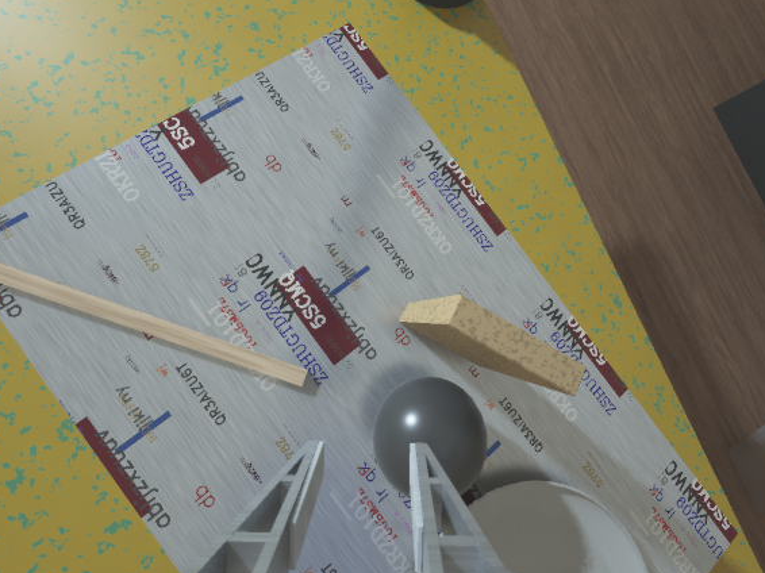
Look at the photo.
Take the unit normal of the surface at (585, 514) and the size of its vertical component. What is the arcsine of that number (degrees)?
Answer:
72 degrees
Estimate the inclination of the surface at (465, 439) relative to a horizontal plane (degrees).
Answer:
23 degrees
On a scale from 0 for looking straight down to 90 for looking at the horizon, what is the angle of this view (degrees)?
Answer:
10 degrees
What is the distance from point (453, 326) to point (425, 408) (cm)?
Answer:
6.6 cm
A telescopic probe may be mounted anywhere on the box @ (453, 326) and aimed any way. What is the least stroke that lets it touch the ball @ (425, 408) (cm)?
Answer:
1.9 cm
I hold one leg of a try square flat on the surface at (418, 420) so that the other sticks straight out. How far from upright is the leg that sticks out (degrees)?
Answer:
37 degrees
